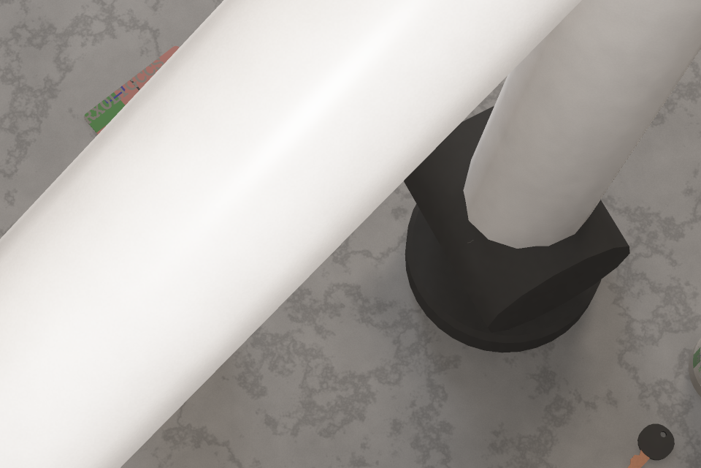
Prompt: Quick one: depth of the surface at <440, 259>?
Response: 104 cm

Prompt: What depth does the camera see the surface at <180, 80> at?
Response: 46 cm

Prompt: Work out how far the key at pixel <653, 445> is from the camera's viewpoint.
Response: 103 cm

Prompt: What depth would a depth sensor at the camera report for the surface at <483, 102>?
Response: 111 cm

